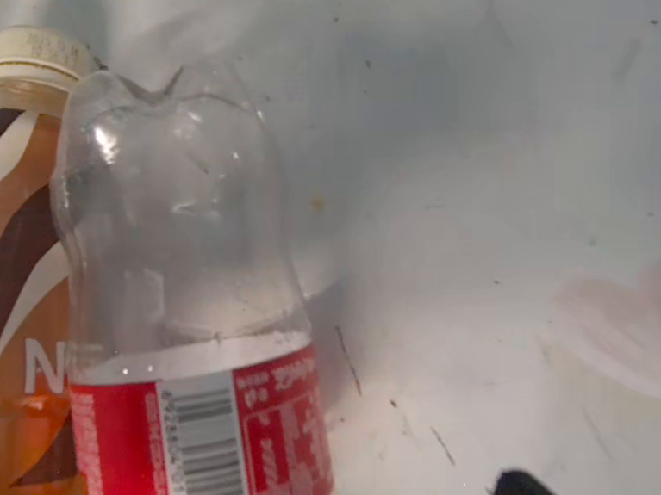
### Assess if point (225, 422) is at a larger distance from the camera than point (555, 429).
no

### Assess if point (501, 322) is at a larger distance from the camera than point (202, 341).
yes

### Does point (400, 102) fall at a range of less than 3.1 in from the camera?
no

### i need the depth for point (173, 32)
7.3 in

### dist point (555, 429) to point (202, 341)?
3.9 in

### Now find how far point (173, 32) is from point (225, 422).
4.8 in

